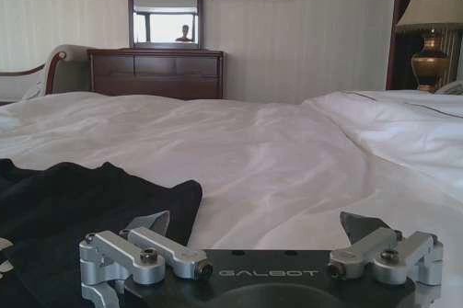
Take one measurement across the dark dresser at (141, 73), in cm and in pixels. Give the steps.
Physical size ≈ 112.2 cm
Edge pixels: (92, 72), (223, 75)
Apparent size = √((223 - 92)² + (75 - 72)²) = 131 px
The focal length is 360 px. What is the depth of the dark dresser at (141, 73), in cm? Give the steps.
Distance = focal length · physical size / apparent size = 360 · 112.2 / 131 = 308.3 cm
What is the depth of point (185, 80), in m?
3.043
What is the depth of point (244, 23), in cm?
339.9
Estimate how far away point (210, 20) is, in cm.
340.2
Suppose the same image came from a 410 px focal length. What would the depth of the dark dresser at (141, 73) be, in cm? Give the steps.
Distance = focal length · physical size / apparent size = 410 · 112.2 / 131 = 351.2 cm
